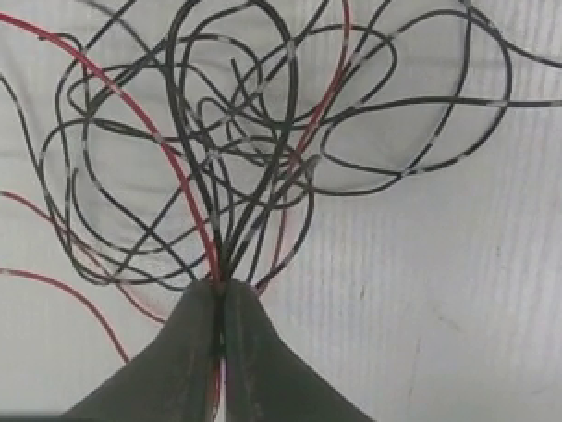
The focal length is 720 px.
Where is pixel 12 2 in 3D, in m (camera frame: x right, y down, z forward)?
(-0.099, -0.077, 0.257)

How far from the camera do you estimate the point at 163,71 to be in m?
0.253

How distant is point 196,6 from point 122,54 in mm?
33

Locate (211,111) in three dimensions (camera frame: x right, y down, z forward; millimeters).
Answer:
(-24, -35, 252)

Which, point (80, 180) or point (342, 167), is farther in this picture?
point (80, 180)

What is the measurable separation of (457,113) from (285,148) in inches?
2.27

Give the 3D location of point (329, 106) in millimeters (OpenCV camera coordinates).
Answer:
(16, -36, 244)

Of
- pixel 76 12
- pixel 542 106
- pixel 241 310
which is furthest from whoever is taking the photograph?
pixel 76 12

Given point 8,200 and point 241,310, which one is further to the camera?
point 8,200

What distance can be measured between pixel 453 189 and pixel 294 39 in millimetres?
73

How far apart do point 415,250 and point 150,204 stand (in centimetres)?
9.8

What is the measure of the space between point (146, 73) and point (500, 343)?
0.156 meters

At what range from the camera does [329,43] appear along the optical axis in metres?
0.239

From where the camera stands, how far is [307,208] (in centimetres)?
25.6

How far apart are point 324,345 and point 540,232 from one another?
0.085 metres

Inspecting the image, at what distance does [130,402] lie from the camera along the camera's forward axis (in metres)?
0.083

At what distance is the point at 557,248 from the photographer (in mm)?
244

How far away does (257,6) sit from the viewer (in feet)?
0.786

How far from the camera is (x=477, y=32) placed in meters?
0.230

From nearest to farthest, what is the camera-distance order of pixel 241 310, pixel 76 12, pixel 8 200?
pixel 241 310, pixel 76 12, pixel 8 200

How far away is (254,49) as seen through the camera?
0.244 meters

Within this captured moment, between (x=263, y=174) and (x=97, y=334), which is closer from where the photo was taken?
(x=263, y=174)

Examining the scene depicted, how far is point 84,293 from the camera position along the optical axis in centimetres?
28.6
